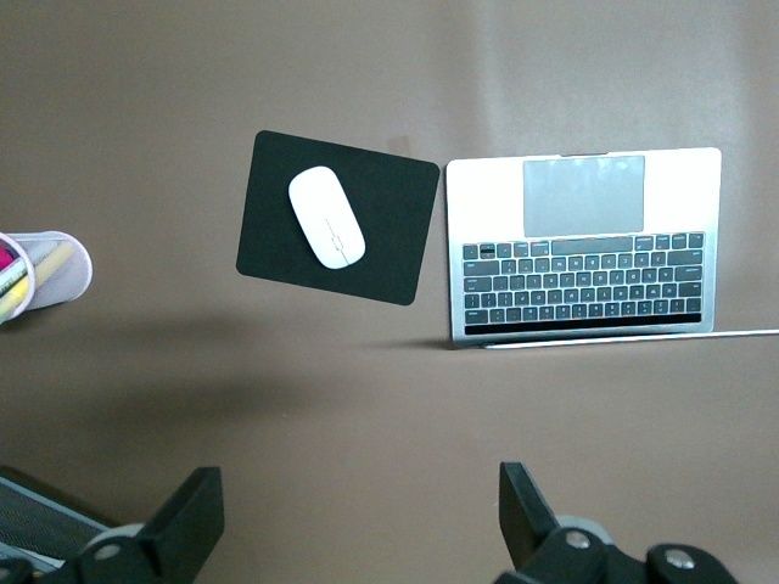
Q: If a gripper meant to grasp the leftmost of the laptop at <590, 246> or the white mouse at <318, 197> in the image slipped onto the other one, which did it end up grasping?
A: the laptop
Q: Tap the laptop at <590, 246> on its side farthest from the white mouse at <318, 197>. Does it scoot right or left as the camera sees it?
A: left
